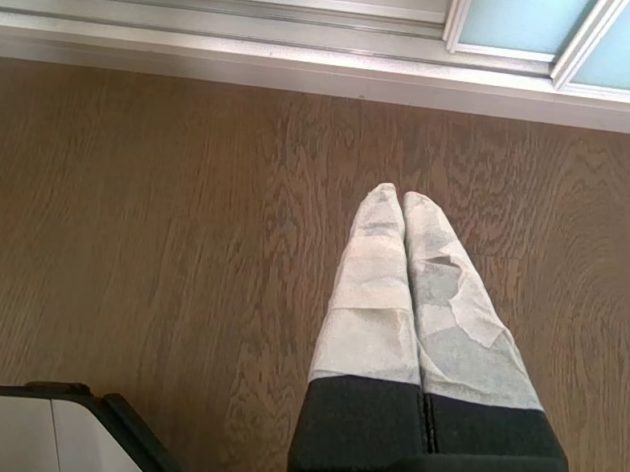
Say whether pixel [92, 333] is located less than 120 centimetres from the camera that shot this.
Yes.

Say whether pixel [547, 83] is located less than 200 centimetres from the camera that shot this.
Yes.

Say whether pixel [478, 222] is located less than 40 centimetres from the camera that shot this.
No.

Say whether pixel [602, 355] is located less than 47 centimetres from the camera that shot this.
No.

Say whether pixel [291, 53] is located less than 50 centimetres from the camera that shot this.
No.

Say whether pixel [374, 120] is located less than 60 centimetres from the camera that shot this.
No.

